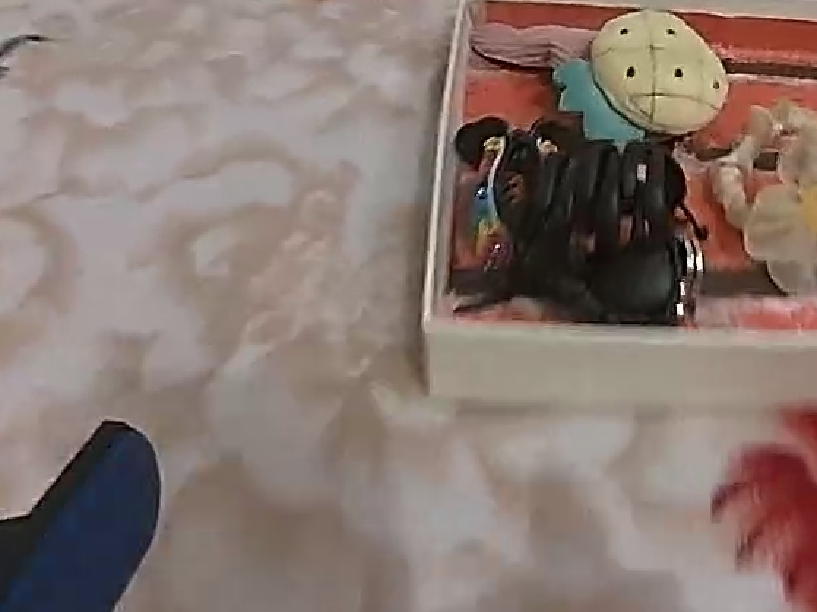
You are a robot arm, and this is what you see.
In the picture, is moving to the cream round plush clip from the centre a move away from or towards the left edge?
away from

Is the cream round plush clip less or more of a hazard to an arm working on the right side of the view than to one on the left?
more

